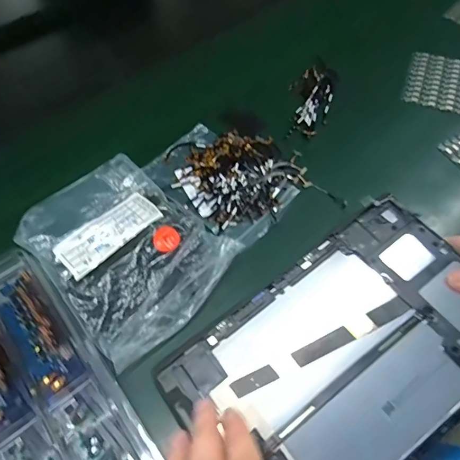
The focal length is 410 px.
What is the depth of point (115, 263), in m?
0.36
